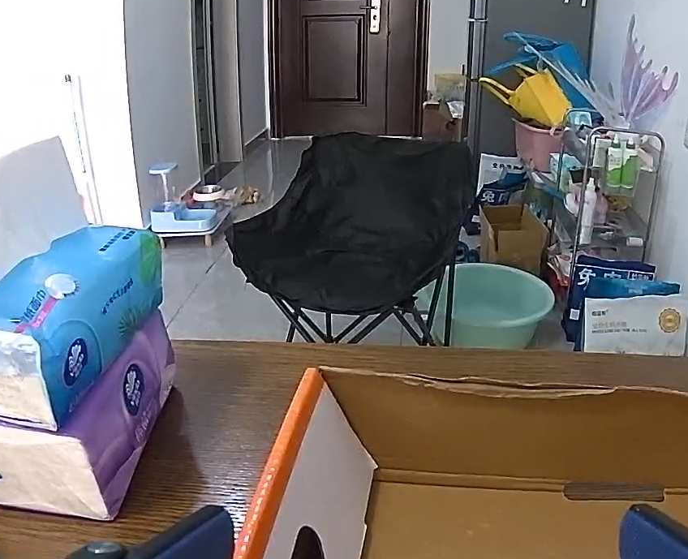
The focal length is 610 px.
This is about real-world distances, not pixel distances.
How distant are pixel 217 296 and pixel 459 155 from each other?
1.168m

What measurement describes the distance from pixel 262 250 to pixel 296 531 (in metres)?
1.248

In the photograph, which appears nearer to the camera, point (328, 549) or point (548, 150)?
point (328, 549)

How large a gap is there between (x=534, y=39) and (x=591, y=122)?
0.566 meters

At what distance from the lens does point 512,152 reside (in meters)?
2.693

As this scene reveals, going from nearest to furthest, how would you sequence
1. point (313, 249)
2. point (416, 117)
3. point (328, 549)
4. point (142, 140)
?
point (328, 549), point (313, 249), point (142, 140), point (416, 117)

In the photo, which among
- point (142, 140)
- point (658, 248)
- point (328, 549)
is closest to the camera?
point (328, 549)

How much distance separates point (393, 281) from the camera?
134.7 cm

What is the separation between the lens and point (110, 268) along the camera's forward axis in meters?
0.312

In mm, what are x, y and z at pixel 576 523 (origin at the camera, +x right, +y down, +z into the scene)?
(116, 122, 273)

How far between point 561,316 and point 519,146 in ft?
3.426

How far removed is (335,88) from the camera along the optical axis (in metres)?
4.408

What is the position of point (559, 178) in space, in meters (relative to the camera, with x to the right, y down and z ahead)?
(0.753, -0.376, 2.051)

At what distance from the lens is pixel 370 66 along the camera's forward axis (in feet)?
14.134

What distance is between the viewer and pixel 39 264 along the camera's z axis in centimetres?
29.1

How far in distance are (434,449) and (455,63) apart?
14.121 ft

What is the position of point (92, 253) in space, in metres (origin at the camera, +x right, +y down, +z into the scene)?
(-0.140, -0.017, 0.317)

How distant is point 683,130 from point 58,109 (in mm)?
2413

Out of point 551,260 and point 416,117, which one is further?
point 416,117

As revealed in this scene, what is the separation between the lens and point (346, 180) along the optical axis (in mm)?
1592

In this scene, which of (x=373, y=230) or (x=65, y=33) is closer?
(x=373, y=230)

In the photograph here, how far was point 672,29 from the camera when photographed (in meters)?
1.580

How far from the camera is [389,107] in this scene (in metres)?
4.420
